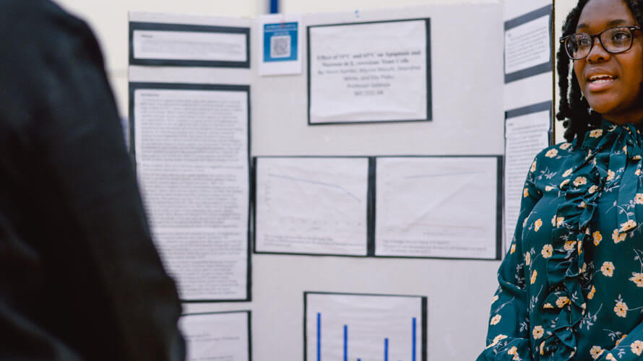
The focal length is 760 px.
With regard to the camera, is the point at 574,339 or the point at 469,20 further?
the point at 469,20

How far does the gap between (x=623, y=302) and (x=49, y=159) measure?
103 centimetres

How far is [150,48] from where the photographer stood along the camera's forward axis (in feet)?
7.85

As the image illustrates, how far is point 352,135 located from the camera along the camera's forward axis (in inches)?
94.0

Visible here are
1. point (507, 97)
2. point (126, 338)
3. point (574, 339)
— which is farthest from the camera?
point (507, 97)

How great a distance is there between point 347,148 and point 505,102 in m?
0.49

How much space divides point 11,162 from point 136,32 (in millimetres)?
1866

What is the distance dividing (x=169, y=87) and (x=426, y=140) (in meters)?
0.82

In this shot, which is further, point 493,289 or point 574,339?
point 493,289

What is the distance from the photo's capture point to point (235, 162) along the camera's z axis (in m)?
2.42

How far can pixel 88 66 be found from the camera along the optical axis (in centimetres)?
66

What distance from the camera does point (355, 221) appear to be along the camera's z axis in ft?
7.78

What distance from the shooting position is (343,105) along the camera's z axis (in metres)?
2.39

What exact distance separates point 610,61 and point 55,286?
3.74 ft

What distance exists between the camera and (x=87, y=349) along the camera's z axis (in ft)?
2.22

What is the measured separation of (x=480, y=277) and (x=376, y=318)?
13.5 inches

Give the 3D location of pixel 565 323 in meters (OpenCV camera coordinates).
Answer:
(0.44, 0.26, 1.36)

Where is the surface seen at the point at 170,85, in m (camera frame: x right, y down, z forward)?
(-0.47, -0.30, 2.39)

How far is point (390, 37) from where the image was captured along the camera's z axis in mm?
2364

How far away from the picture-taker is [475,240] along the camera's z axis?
7.44 ft

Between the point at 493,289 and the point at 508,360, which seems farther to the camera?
the point at 493,289

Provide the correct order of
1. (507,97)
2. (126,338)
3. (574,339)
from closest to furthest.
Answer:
(126,338) < (574,339) < (507,97)

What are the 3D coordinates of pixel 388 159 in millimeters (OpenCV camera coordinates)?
(206, -63, 2358)
